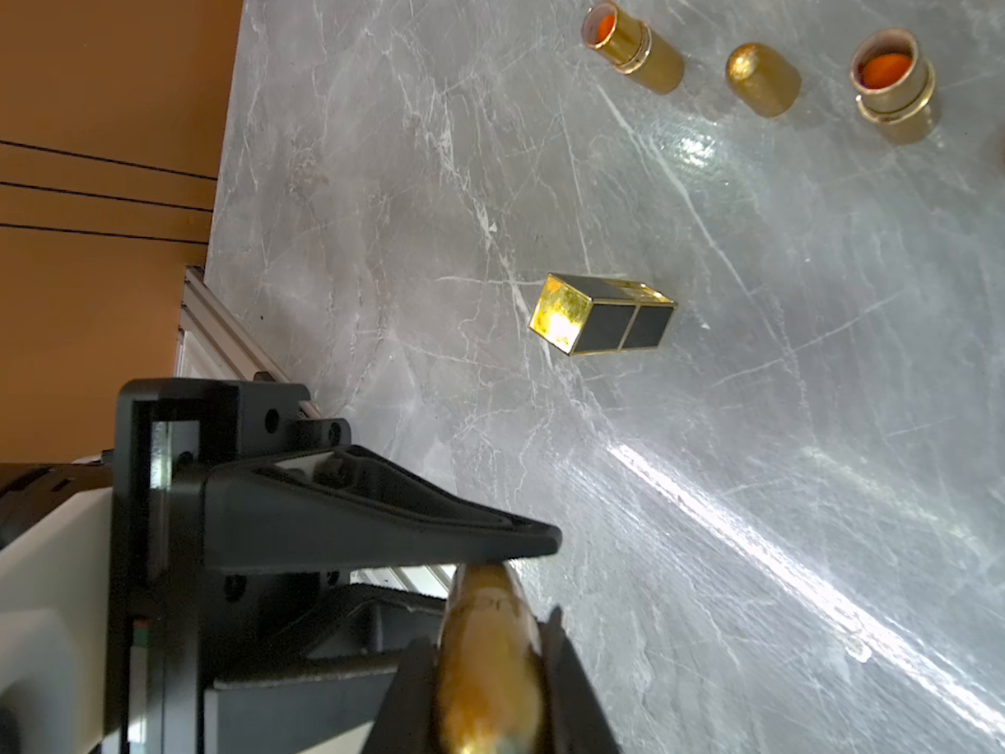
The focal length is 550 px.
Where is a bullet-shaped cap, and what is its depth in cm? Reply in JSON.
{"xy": [490, 688], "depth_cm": 7.9}
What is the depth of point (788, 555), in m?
0.229
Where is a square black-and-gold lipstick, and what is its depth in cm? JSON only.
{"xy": [603, 314], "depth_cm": 21.1}
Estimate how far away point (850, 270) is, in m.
0.211
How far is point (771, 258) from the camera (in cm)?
22.9
